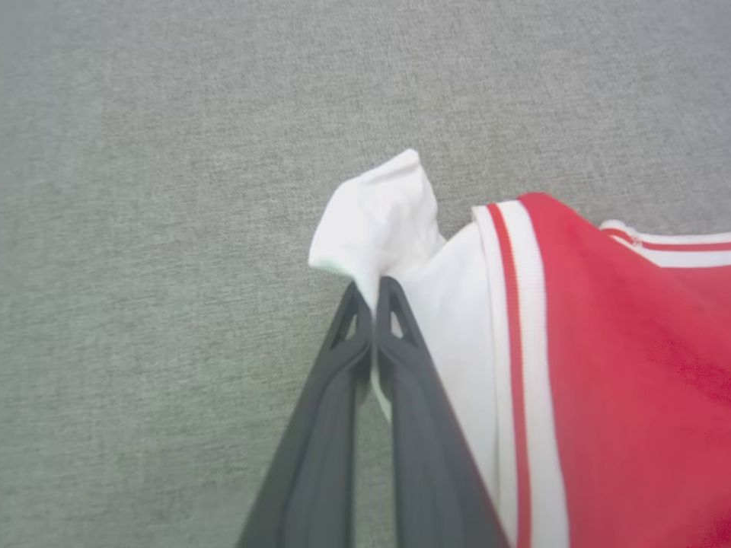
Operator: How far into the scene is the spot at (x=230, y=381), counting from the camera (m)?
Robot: Looks like 0.137 meters.
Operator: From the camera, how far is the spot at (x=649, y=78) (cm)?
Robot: Approximately 16.4 centimeters.
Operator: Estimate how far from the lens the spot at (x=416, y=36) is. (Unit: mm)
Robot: The camera is 179 millimeters from the spot at (x=416, y=36).
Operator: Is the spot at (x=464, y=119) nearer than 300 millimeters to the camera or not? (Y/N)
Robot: Y
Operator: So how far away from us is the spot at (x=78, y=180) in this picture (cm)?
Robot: 16.7 centimeters, roughly.
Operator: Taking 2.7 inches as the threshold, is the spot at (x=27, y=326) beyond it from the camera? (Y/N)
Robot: Y
